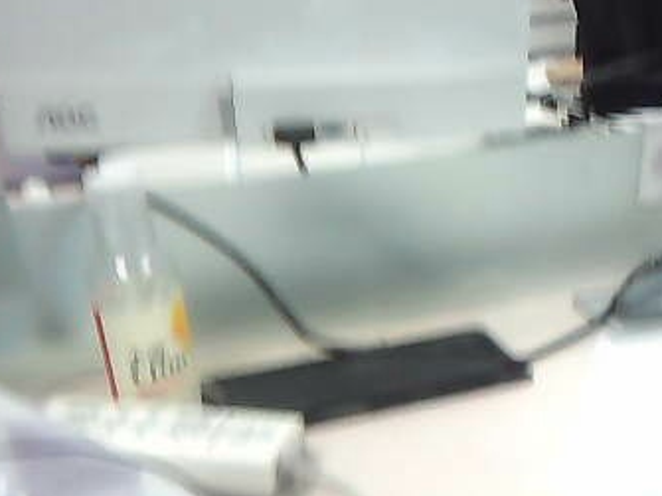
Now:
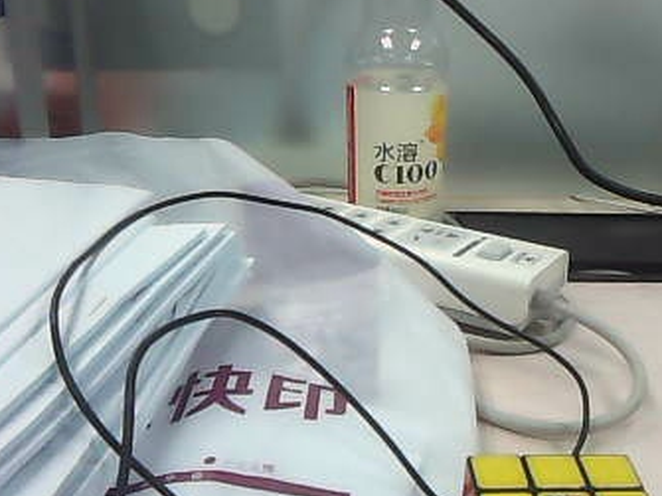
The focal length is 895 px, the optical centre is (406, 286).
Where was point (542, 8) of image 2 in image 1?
[255, 199]
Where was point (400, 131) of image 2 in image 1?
[146, 337]
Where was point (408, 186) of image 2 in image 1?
[163, 379]
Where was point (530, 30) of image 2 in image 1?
[249, 217]
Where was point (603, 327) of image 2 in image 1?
[339, 474]
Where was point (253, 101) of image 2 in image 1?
[11, 319]
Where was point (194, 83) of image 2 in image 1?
out of view
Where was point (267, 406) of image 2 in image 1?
out of view
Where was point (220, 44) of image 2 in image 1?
out of view
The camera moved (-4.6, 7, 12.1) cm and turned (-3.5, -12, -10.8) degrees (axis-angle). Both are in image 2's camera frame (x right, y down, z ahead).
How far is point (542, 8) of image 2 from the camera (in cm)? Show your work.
Match in image 1: (255, 199)
Lens distortion: small
With the camera's turn undone = (255, 199) rotated by (3.5, 12, 10.8) degrees = (466, 136)
Parallax in y = 136 - 8 = 128 px
Pixels from centre = 136 - 286 = -150 px
Depth = (focal length * move down - pixels from centre * move ahead) / parallax = (895 * 7 - (-150) * 12.1) / 128 = (6265 - (-1815)) / 128 = 8080 / 128 = 63.1 cm
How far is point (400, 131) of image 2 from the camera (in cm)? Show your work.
Match in image 1: (146, 337)
Lens distortion: small
With the camera's turn undone = (146, 337) rotated by (3.5, 12, 10.8) degrees = (340, 251)
Parallax in y = 251 - 131 = 120 px
Pixels from centre = 251 - 286 = -35 px
Depth = (focal length * move down - pixels from centre * move ahead) / parallax = (895 * 7 - (-35) * 12.1) / 120 = (6265 - (-423.5)) / 120 = 6688.5 / 120 = 55.7 cm
